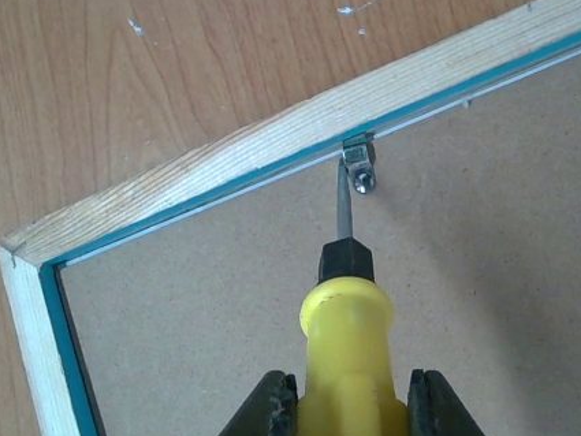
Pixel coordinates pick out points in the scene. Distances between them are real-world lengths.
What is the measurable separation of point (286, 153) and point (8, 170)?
0.400ft

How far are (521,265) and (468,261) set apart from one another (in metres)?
0.015

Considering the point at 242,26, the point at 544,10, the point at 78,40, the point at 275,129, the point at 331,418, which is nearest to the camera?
the point at 331,418

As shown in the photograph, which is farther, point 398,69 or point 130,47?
point 130,47

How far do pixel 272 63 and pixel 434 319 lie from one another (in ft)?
0.341

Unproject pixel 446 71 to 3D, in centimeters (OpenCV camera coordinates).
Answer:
(4.7, -4.4, 15.6)

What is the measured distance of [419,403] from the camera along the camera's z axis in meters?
0.080

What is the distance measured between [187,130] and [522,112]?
11.6 centimetres

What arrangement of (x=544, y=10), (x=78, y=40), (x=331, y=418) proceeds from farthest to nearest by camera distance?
(x=78, y=40) → (x=544, y=10) → (x=331, y=418)

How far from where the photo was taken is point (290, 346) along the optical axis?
173 mm

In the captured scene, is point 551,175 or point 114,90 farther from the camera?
point 114,90

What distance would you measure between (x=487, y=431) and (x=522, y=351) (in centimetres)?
2.6

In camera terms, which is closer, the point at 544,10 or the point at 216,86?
the point at 544,10

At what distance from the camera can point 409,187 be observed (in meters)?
0.164

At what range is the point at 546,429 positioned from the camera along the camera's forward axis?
14.7 centimetres

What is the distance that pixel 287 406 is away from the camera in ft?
0.271

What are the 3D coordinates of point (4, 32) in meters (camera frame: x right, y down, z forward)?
(-0.117, -0.076, 0.229)

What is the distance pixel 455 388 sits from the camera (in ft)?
0.511

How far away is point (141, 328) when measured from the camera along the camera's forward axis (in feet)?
0.625

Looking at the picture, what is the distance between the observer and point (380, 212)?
6.55 inches

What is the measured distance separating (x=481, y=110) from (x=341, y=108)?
1.71 inches

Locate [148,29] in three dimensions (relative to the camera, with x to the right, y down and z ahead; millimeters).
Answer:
(-54, -72, 208)

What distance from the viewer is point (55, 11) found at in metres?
0.222
